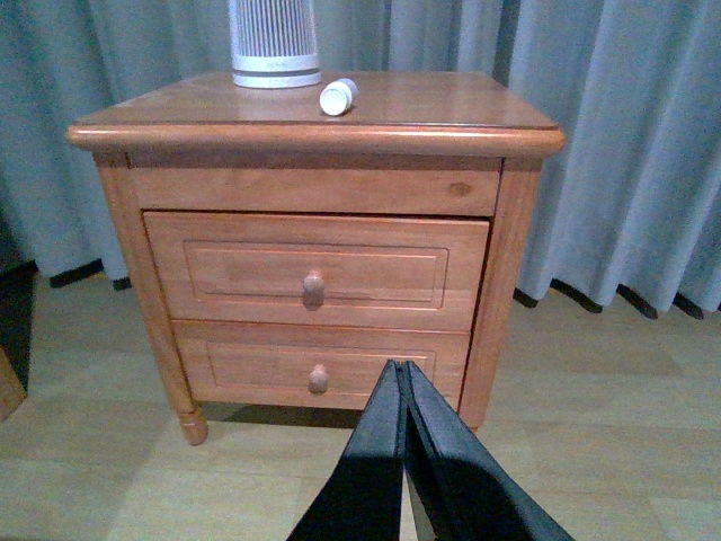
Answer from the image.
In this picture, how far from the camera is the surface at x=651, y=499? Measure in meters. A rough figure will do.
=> 0.64 m.
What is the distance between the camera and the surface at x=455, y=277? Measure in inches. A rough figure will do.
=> 20 in.
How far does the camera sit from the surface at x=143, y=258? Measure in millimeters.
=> 529 mm.
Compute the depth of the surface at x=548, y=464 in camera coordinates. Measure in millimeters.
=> 691 mm.
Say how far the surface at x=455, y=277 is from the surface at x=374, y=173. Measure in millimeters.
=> 157 mm.
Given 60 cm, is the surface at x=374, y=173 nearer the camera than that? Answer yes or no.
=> Yes.
